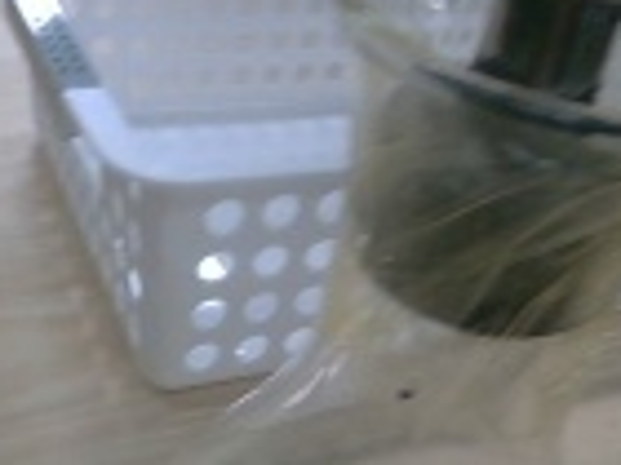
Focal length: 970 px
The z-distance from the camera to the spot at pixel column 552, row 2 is 11.3 centimetres.
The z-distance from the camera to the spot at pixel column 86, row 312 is 28.3 centimetres.
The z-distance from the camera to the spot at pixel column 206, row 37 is 37.0 centimetres.
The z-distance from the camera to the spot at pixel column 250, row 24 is 37.5 centimetres.
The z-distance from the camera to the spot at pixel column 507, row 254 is 11.6 centimetres.
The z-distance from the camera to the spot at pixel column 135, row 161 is 20.8 centimetres.
